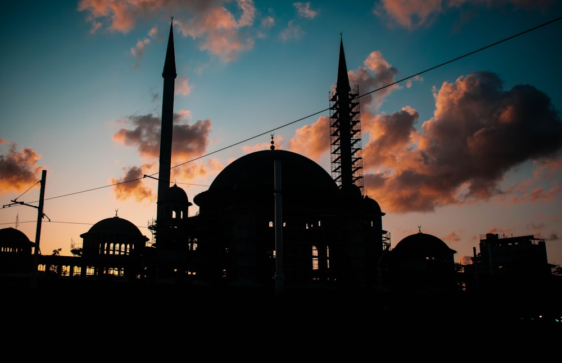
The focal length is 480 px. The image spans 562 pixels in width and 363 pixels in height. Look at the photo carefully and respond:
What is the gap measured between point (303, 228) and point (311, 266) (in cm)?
429

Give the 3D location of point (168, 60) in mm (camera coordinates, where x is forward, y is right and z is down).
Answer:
(70562, -16419, -17648)

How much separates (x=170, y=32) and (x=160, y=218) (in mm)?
30183

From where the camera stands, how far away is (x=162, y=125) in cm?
6612

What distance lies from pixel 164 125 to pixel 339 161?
2590 cm

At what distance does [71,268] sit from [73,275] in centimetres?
173

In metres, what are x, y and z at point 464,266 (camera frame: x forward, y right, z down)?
(69.25, 26.24, 12.18)

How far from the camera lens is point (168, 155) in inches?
2547

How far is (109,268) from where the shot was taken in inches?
2334

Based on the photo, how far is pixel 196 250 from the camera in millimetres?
55750

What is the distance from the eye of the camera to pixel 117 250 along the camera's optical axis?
6719 centimetres

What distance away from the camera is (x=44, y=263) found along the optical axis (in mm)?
51000

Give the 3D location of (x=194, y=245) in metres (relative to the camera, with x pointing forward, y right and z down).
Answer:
(63.78, -11.44, 8.40)

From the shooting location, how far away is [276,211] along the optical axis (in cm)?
2136

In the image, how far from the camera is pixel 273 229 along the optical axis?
5244cm

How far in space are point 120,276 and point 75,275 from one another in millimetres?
8222

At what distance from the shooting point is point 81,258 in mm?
53469
